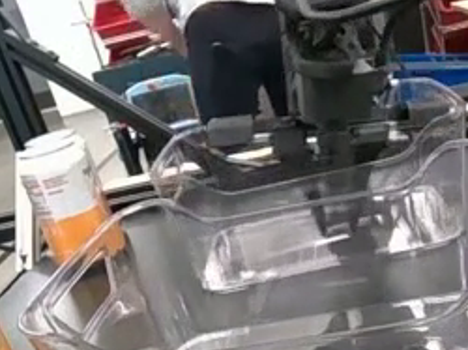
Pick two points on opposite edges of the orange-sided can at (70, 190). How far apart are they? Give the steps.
Actual span ≈ 6.9 cm
Edge pixels: (32, 207), (97, 180)
Span in the image = √((97 - 32)² + (207 - 180)²) = 70 px
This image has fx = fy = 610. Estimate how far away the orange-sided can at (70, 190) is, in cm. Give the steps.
Depth = focal length × actual span / span in the image = 610 × 6.9 / 70 = 60.1 cm
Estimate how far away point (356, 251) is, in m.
0.416
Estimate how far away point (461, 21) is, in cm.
335.5
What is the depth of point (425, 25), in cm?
365.0
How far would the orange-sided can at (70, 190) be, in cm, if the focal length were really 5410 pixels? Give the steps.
Depth = focal length × actual span / span in the image = 5410 × 6.9 / 70 = 533.3 cm
